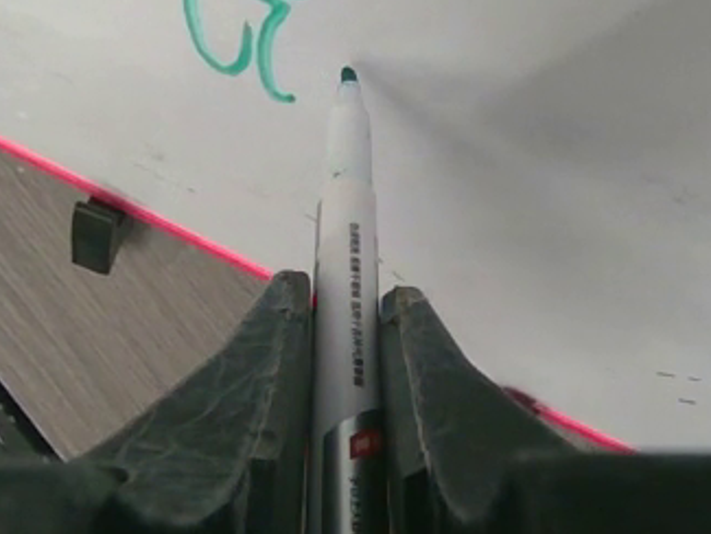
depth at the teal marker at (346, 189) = 153 mm.
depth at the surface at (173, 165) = 262 mm.
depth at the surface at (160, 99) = 234 mm.
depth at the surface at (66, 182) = 308 mm.
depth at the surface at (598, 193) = 190 mm.
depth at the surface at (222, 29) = 197 mm.
